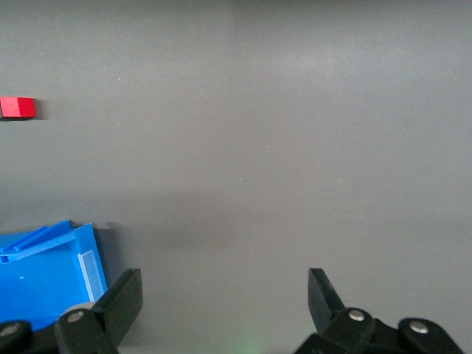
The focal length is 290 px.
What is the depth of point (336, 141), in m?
0.526
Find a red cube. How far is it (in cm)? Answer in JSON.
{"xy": [15, 107], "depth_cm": 50.9}
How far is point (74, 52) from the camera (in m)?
0.511
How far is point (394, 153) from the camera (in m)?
0.526
